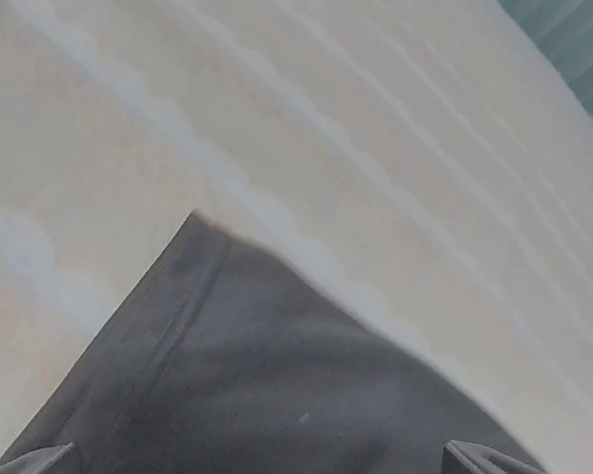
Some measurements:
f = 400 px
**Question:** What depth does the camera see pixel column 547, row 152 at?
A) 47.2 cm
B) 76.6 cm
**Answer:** A)

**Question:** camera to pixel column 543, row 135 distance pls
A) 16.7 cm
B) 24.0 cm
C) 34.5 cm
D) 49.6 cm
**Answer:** D)

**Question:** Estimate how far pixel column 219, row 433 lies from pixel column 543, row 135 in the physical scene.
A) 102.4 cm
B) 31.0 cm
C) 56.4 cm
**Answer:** C)

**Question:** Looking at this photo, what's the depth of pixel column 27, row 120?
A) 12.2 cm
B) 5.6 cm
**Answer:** A)

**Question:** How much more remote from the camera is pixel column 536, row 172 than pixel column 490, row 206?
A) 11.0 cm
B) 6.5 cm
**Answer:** A)

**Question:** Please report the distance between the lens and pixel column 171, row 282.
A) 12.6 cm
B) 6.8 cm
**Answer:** A)

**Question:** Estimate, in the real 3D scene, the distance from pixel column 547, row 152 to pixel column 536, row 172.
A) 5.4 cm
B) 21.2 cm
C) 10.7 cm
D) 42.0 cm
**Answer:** C)

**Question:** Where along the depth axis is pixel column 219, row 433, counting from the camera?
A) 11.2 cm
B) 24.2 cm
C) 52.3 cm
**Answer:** A)

